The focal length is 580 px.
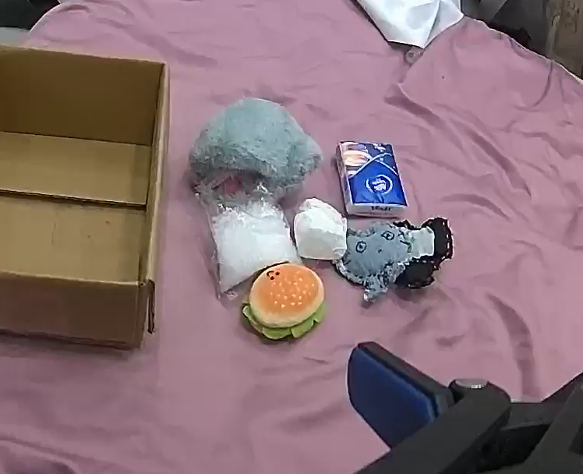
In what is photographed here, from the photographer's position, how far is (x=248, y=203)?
445mm

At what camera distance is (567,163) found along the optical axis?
2.070ft

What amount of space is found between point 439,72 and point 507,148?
0.128 metres

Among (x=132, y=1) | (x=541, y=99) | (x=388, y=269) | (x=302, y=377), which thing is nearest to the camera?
(x=302, y=377)

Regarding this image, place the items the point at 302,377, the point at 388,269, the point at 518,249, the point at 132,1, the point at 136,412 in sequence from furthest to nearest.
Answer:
the point at 132,1, the point at 518,249, the point at 388,269, the point at 302,377, the point at 136,412

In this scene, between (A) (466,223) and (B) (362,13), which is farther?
(B) (362,13)

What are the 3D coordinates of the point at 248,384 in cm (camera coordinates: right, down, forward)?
(-2.7, 10.0, 38.4)

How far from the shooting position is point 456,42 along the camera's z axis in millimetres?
708

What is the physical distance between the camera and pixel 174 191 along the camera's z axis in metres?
0.464

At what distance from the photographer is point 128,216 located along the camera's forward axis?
43.1cm

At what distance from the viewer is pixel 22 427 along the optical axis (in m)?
0.326

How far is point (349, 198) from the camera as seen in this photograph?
481 millimetres

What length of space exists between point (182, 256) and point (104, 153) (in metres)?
0.113

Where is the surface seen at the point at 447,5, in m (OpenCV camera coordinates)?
(0.224, -0.304, 0.725)

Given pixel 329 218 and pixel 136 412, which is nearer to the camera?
pixel 136 412

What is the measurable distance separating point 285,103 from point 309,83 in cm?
5.5

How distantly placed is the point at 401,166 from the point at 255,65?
0.595ft

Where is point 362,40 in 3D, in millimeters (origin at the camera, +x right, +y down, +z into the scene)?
(91, -230, 662)

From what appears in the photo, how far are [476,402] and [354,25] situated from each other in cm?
65.3

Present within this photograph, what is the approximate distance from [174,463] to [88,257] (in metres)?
0.163

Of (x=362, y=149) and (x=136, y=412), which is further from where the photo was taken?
(x=362, y=149)

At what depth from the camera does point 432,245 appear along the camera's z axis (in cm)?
45.2

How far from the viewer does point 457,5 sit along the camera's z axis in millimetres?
809
